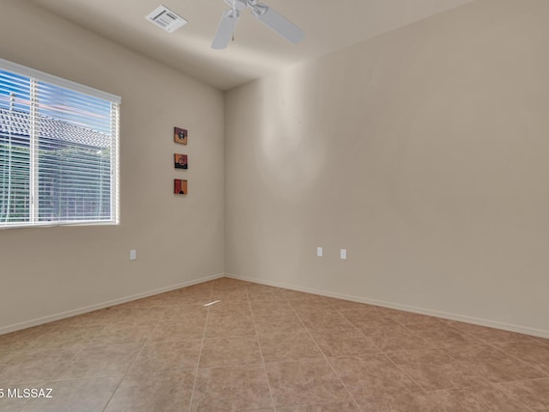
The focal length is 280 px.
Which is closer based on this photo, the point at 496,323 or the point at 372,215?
the point at 496,323

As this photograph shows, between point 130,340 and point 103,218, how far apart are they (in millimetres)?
1443

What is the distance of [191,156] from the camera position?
3983 millimetres

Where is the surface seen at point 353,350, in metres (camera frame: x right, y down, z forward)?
(0.58, 1.07, 2.08)

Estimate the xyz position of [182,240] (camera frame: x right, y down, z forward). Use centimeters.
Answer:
(-125, 47, 386)

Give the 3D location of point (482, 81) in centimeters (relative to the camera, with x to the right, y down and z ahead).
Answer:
(186, -111, 251)

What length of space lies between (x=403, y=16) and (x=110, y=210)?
12.0 ft

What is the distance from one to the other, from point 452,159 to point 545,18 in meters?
1.25

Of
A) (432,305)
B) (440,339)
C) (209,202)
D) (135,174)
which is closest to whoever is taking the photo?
(440,339)

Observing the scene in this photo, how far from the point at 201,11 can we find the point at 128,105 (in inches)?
53.0

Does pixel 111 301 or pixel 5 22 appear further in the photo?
pixel 111 301

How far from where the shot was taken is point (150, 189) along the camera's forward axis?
350 centimetres

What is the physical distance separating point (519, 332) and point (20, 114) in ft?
15.3

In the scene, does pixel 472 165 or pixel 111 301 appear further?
pixel 111 301

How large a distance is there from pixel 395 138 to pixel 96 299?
355 centimetres

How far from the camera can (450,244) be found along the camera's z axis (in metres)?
2.66

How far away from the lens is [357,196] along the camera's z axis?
321 cm

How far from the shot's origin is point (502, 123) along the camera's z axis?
7.98 ft

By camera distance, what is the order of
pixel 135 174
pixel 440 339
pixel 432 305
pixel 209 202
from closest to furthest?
pixel 440 339 → pixel 432 305 → pixel 135 174 → pixel 209 202

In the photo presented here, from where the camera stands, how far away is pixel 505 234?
2415 mm

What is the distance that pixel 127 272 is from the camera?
3.26m

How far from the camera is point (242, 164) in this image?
4.27 meters

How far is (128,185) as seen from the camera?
327 cm
